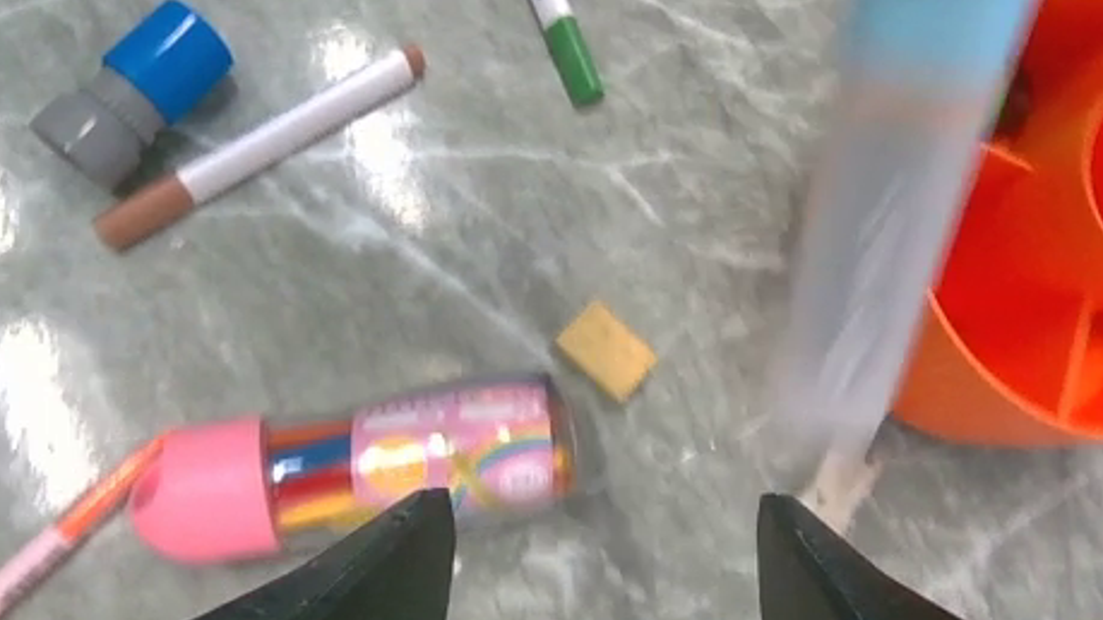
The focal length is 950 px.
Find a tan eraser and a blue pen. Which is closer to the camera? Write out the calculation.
Tan eraser: pixel (604, 344), depth ≈ 33.5 cm
Blue pen: pixel (916, 140), depth ≈ 13.9 cm
Comparison: 13.9 < 33.5
Closer: blue pen
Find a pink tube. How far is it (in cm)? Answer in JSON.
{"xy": [364, 460], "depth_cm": 28.4}
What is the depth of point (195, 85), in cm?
30.3
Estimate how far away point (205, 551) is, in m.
0.274
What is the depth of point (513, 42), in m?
0.351
